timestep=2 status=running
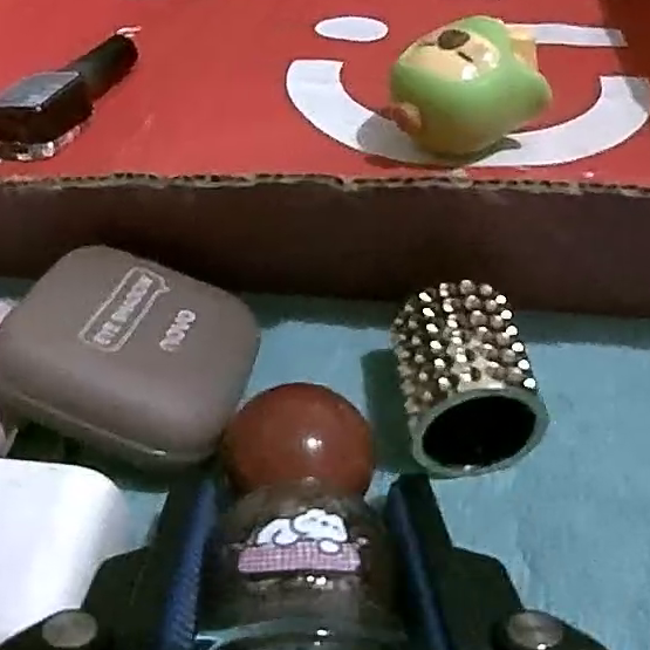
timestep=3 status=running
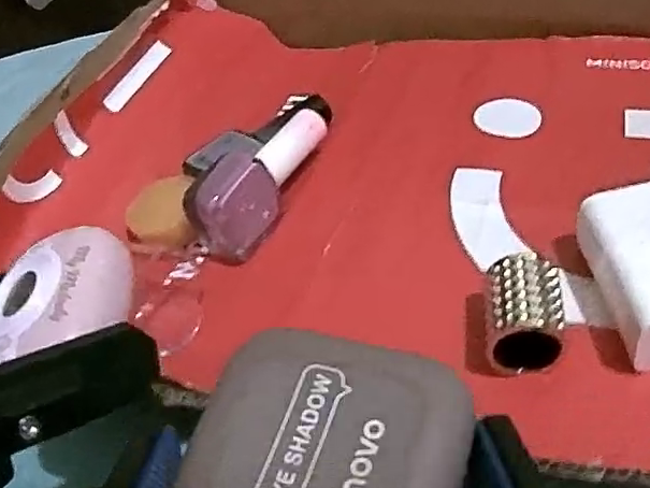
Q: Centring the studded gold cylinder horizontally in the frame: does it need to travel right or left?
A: Left
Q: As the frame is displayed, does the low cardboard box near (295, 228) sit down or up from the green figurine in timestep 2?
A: Down
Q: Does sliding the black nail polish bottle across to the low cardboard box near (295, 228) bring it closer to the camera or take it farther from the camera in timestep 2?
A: Closer
